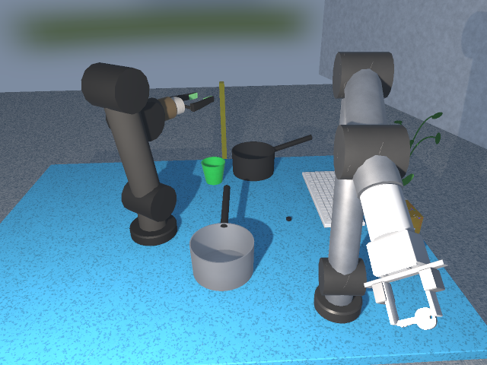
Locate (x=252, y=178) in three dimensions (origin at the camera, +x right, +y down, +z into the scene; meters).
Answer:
(0.034, -0.016, 1.489)

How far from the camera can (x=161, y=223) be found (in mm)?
1166

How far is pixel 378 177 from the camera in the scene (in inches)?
21.27

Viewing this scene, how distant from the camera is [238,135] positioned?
3.986 metres

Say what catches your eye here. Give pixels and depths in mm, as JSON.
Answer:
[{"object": "pot", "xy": [222, 249], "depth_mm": 1128}, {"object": "key", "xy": [420, 319], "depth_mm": 469}]

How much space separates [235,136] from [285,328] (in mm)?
3193

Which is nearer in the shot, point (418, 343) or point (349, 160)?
point (349, 160)

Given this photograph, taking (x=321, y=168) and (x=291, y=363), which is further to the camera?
(x=321, y=168)

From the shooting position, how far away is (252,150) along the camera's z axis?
5.280 feet

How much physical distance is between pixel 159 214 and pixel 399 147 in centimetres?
74.4

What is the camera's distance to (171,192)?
113.9cm

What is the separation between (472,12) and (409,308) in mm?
3593

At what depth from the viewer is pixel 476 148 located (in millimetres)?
3638

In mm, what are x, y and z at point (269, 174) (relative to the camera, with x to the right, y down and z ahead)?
(103, -31, 1513)

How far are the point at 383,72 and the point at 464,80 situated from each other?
3.650 meters

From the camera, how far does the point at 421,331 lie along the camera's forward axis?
0.875m

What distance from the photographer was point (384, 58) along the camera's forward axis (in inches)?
27.34

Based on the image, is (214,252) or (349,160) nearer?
(349,160)
